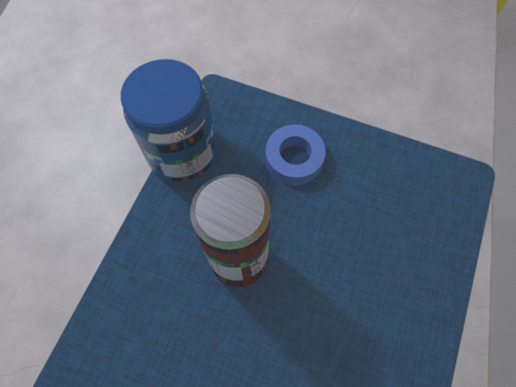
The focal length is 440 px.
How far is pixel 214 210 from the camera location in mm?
283

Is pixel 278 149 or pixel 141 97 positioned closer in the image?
pixel 141 97

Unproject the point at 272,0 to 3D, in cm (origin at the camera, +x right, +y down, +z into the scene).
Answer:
(1.7, -23.6, 53.4)

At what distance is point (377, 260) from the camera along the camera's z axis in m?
0.407

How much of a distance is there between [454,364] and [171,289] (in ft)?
0.832

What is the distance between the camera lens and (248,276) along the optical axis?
1.185ft

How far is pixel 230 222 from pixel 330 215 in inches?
6.63

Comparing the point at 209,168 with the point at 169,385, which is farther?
the point at 209,168

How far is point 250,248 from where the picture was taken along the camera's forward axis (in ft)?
0.945

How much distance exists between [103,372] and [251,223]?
0.669 ft

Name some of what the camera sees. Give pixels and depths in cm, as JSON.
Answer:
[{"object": "jar", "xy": [170, 118], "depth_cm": 34.7}]

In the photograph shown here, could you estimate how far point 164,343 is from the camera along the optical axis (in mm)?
379

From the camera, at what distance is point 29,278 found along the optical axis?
40.2 centimetres

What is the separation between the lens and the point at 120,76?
1.610ft

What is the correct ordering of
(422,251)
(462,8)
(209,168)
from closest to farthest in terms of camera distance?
(422,251) → (209,168) → (462,8)

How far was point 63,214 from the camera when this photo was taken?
0.427 metres

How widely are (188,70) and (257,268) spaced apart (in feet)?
0.569

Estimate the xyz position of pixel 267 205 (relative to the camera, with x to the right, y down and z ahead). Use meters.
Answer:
(0.006, 0.008, 0.287)
